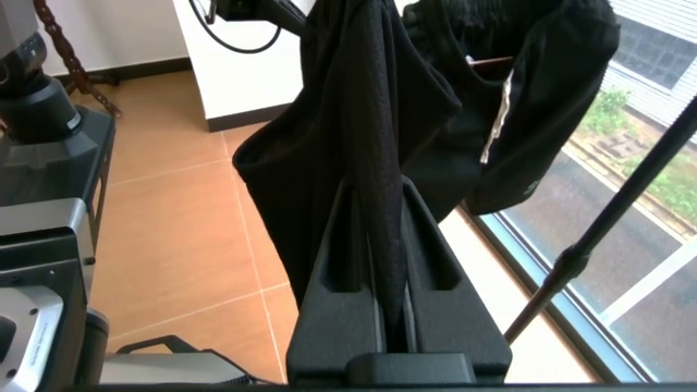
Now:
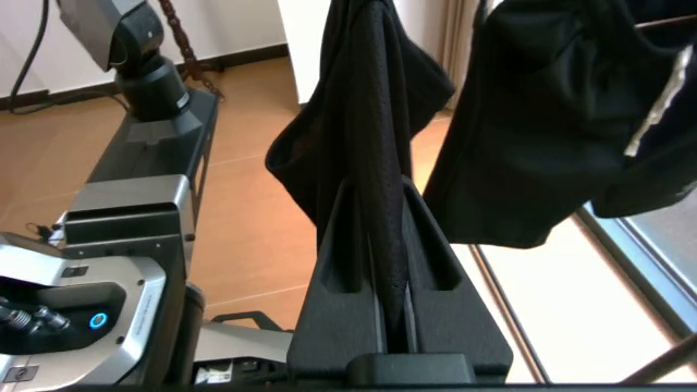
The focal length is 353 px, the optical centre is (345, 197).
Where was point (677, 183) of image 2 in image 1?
[524, 184]
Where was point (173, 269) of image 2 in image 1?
[71, 295]
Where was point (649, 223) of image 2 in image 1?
[517, 216]
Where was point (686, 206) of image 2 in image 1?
[538, 201]
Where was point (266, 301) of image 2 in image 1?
[181, 323]
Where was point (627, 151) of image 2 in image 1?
[482, 159]
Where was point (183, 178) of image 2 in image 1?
[79, 201]
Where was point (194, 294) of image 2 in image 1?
[96, 320]
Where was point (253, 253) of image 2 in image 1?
[161, 276]
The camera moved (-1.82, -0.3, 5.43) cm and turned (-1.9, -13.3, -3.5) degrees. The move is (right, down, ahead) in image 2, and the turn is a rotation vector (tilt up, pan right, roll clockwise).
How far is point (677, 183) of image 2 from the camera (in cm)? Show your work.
Same point in image 1: (524, 184)
Lens distortion: too large to triangulate
Depth ≈ 52.7 cm
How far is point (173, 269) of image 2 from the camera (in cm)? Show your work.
Same point in image 1: (71, 295)
Lens distortion: small
With the camera's turn undone = (71, 295) rotated by (1.9, 13.3, 3.5) degrees = (181, 258)
Parallax in y = 258 - 269 = -11 px
Pixels from centre = 258 - 197 = 61 px
Depth = (focal length · move down - pixels from centre · move ahead) / parallax = (353 · (-0.3) - 61 · 5.43) / (-11) = (-105.9 - 331.23) / (-11) = -437.13 / (-11) = 39.7 cm
